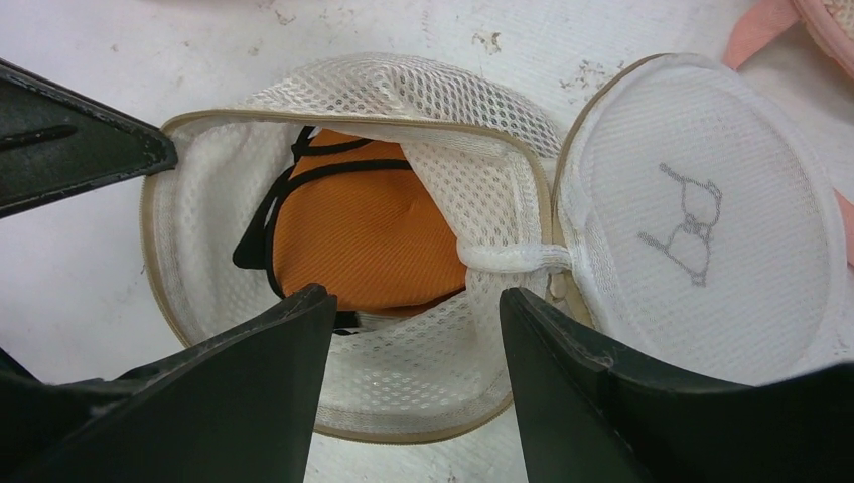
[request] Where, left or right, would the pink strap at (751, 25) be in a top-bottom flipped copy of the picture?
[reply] right
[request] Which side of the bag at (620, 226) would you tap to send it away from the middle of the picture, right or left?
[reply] left
